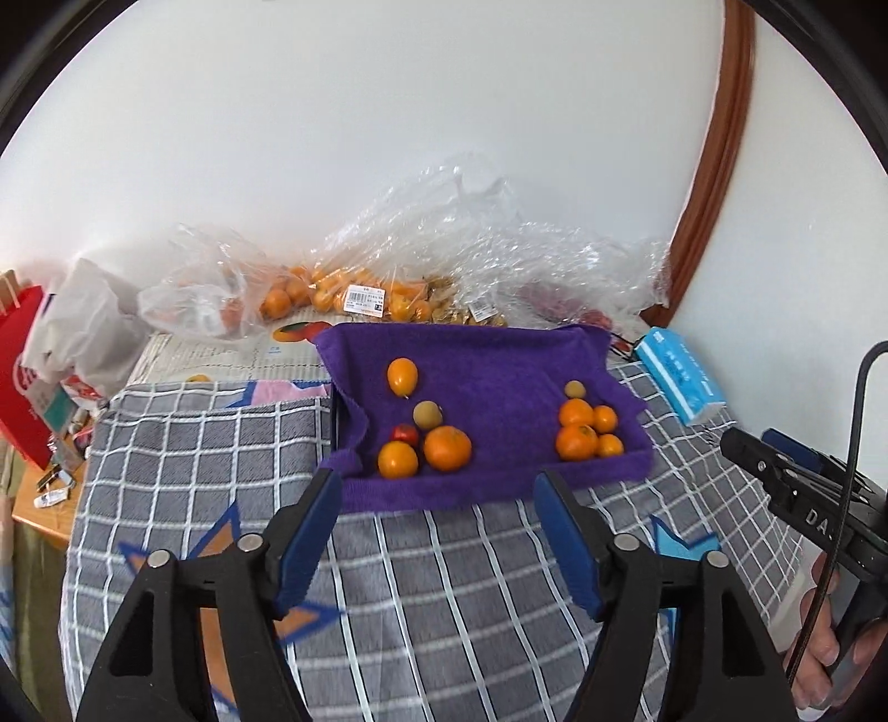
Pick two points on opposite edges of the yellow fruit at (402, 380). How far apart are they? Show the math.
Actual size ≈ 4.0 cm
Opposite edges: (402, 357), (402, 396)
Apparent size = 396 − 357 = 39 px
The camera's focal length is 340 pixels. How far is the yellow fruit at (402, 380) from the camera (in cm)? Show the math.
Distance = focal length × actual size / apparent size = 340 × 4.0 / 39 = 34.9 cm
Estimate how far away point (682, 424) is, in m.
0.394
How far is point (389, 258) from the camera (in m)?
0.427
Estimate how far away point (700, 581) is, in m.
0.053
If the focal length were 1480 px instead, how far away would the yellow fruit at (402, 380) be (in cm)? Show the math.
Distance = focal length × actual size / apparent size = 1480 × 4.0 / 39 = 151.8 cm
